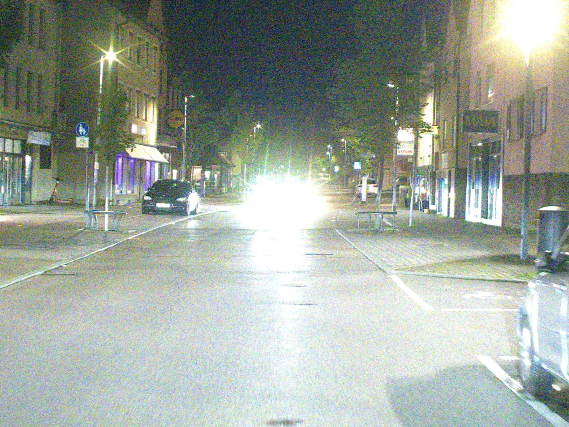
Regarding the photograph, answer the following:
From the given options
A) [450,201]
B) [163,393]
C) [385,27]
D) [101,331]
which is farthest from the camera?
[450,201]

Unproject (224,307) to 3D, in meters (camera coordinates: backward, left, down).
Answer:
(-17.10, 0.74, 1.16)

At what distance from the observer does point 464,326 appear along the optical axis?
49.7 ft

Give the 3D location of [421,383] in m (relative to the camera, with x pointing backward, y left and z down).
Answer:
(-10.80, -1.08, 1.33)

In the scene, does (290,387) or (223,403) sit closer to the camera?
(223,403)

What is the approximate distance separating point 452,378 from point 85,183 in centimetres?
5729

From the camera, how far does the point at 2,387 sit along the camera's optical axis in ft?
33.4

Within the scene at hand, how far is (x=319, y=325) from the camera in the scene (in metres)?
14.9

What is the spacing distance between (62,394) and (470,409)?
2.92 m

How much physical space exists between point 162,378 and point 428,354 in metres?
2.89

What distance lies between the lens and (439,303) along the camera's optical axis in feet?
59.1

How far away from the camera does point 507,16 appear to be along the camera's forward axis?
159ft

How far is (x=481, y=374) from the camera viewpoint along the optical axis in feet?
36.9

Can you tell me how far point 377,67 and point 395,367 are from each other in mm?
30144

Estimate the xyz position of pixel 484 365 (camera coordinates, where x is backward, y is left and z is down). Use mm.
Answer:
(-11823, -1725, 1298)

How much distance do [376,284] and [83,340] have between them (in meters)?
8.53

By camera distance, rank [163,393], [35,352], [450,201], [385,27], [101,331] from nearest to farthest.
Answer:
[163,393] → [35,352] → [101,331] → [385,27] → [450,201]

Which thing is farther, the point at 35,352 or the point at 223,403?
the point at 35,352

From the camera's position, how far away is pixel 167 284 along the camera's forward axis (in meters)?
20.6

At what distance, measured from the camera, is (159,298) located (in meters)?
18.3

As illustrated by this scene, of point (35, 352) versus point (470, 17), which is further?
point (470, 17)

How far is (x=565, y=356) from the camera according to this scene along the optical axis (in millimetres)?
8814

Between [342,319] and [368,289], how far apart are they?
14.9 feet
